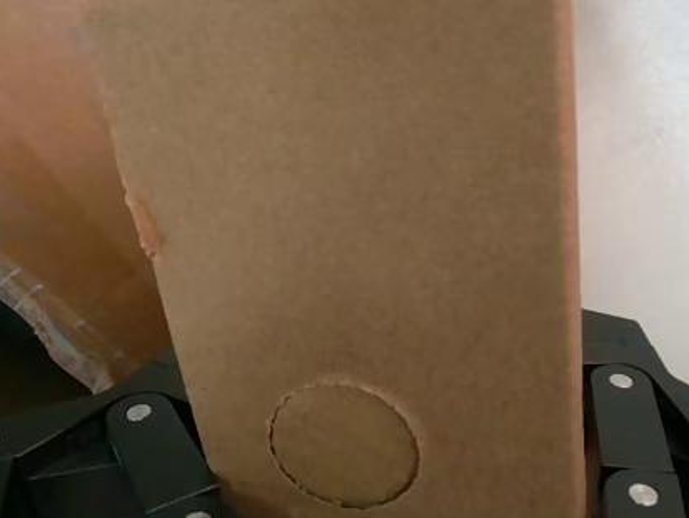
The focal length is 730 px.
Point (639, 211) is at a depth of 0.332 meters.
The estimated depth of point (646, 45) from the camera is 0.299 meters.
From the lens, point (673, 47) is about 0.298 meters away.
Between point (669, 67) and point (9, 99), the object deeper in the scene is point (669, 67).
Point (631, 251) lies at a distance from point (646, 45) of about 0.096 meters.
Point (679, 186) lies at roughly 0.324 meters from the camera.
